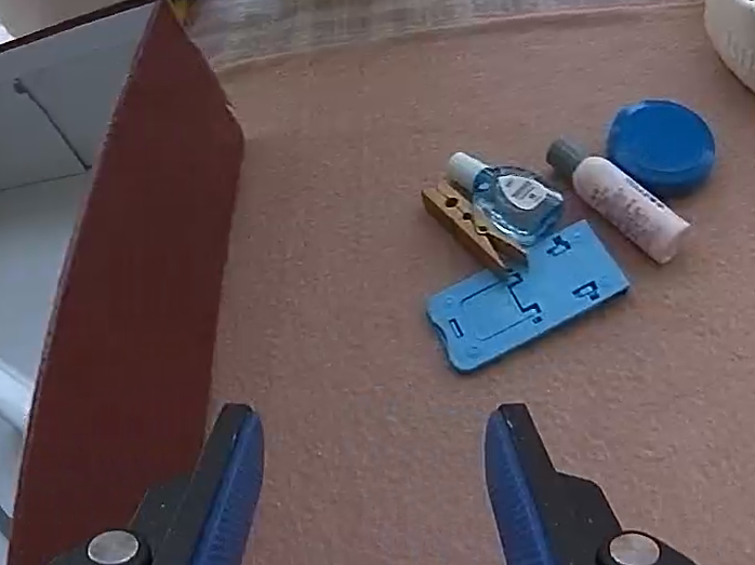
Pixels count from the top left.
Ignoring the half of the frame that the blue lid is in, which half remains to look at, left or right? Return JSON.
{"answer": "left"}
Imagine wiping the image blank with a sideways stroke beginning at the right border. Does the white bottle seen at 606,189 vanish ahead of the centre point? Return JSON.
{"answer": "yes"}
